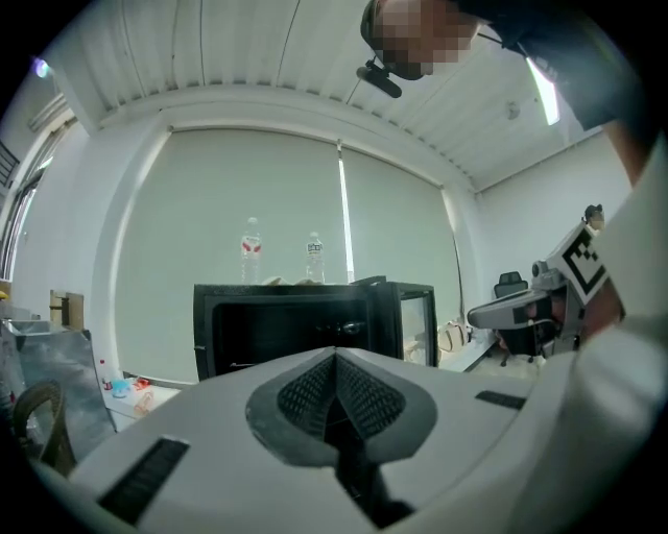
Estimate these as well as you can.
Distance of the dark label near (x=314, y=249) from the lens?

55.2 cm

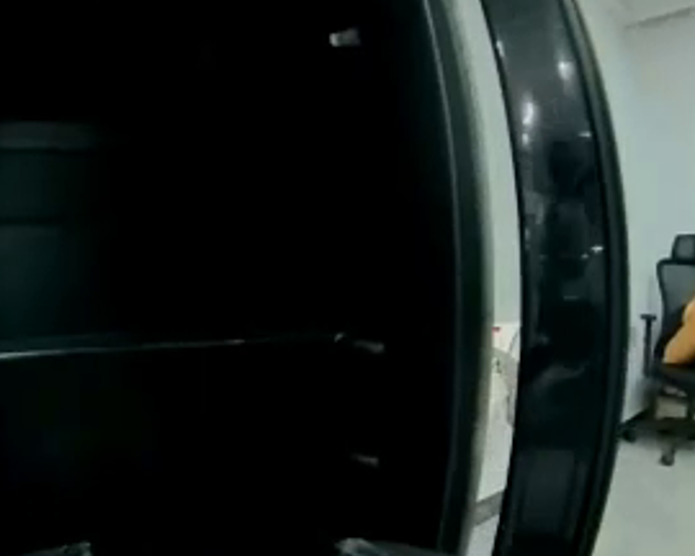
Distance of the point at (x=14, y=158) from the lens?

30.4 cm

